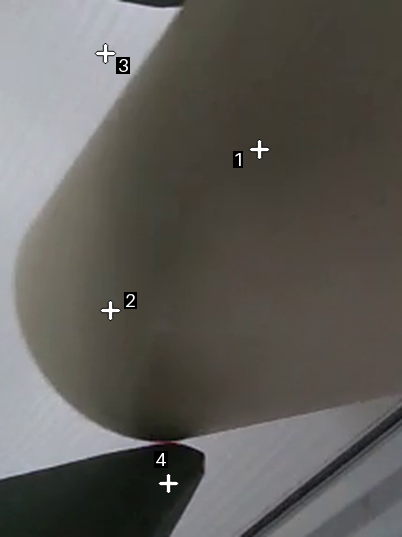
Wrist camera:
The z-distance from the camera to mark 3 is 19.8 centimeters.
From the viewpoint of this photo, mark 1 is 9.4 centimeters away.
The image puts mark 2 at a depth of 12.5 centimeters.
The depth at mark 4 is 13.2 centimeters.
